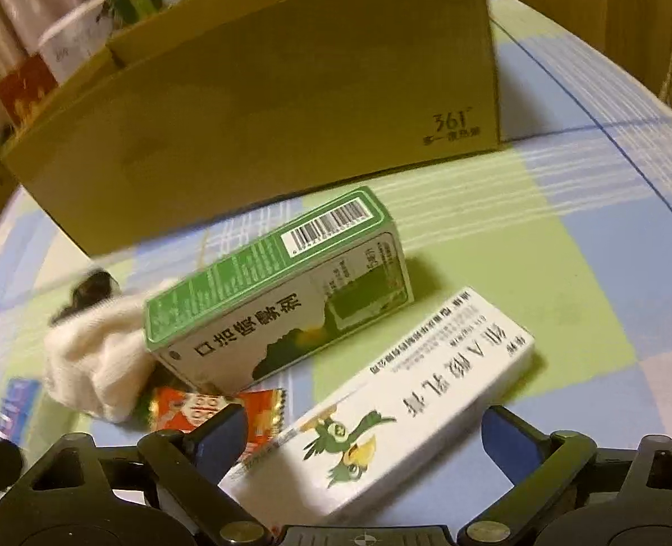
Let me check the distance from the white carton located at (393, 409) to the green carton located at (276, 286). [mm] Just the number.
66
Please compute the straight-line distance between the spot at pixel (320, 370) and the spot at pixel (519, 211). [mm] Just the number.
140
What distance separates the spot at pixel (582, 409) from the camera? [mm] Just the number.
144
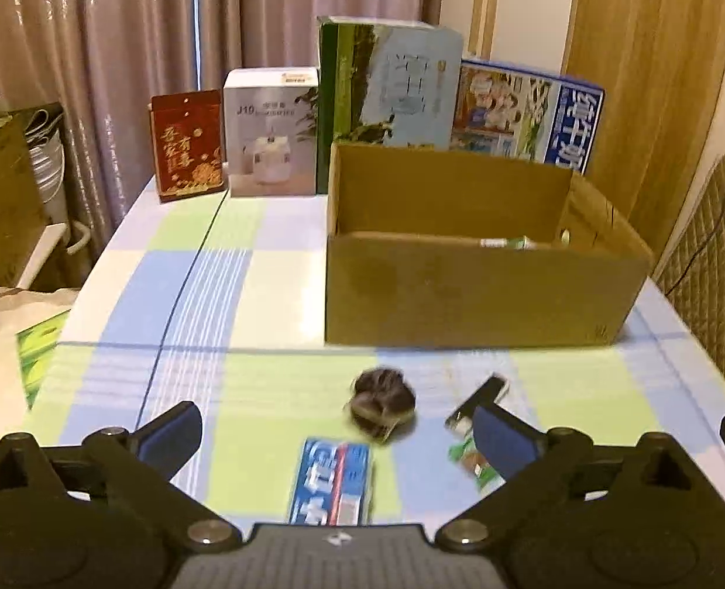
Let me check the distance from the spot at pixel (183, 237) to the blue toothpaste box located at (331, 482). [mm] Just the number.
412
Please compute the straight-line distance between the spot at pixel (381, 186) and the spot at pixel (584, 187). [mm] Just the number.
270
What distance separates the blue toothpaste box located at (331, 482) from the camera? [mm] Just the number.
285
